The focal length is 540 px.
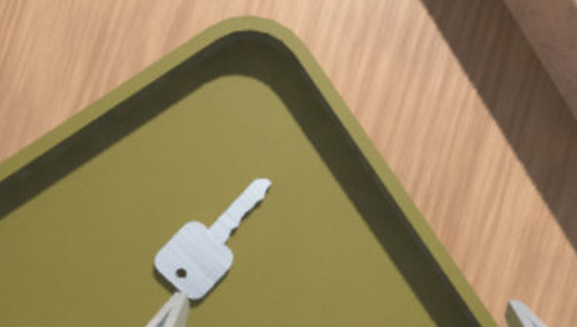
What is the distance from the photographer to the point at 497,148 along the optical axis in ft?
0.647

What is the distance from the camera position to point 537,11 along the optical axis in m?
0.185

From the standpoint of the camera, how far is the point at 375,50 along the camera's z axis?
19.8 centimetres

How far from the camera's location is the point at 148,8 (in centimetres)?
19.7

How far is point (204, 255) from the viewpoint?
18.5cm

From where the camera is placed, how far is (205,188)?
0.190 metres

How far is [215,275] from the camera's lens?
0.184 m
